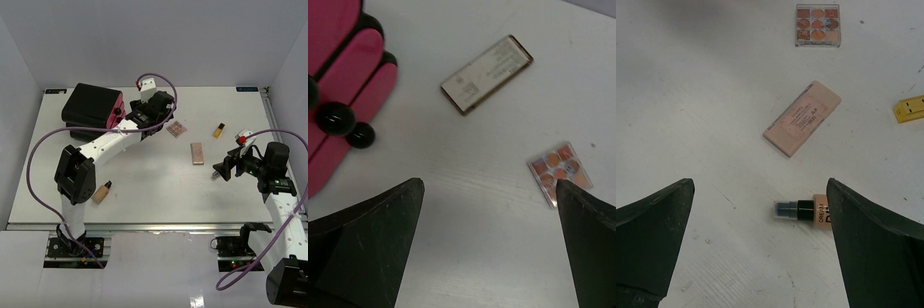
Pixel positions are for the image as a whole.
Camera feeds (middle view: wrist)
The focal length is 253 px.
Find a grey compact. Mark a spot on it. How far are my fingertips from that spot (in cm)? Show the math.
Where the fingertips would meet: pixel (488, 185), depth ≈ 14.9 cm
Grey compact: pixel (487, 74), depth ≈ 33.9 cm
Forward = object depth − fingertip depth = 33.9 − 14.9 = 19.0 cm
Right of the fingertips ≈ -0.9 cm
Down from the fingertips ≈ -12.8 cm
Straight-line distance = √(forward² + right² + down²) = √(19.0² + (-0.9)² + (-12.8)²) = 22.9 cm
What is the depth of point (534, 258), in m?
0.320
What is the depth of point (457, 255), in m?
0.306
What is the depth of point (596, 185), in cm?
35.0
